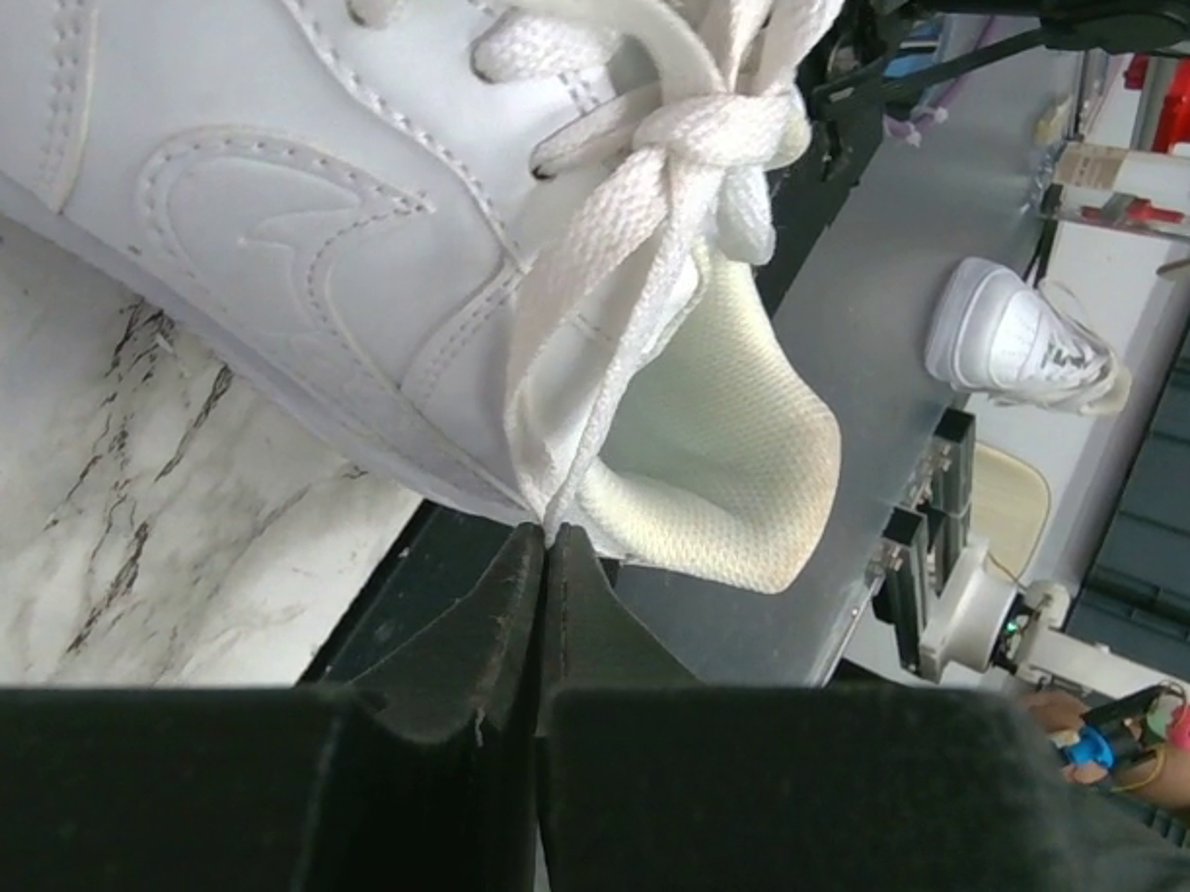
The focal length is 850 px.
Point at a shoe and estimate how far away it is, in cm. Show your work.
Position in the image: (1011, 351)
Edge pixels: (1016, 401), (1049, 302)
Apparent size = sqrt((1049 - 1016)^2 + (401 - 302)^2) = 104 px
True size ≈ 8.2 cm
Distance = focal length * true size / apparent size = 850 * 8.2 / 104 = 67.0 cm
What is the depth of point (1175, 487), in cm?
204.8
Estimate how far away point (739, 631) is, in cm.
51.5
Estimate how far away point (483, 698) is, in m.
0.075
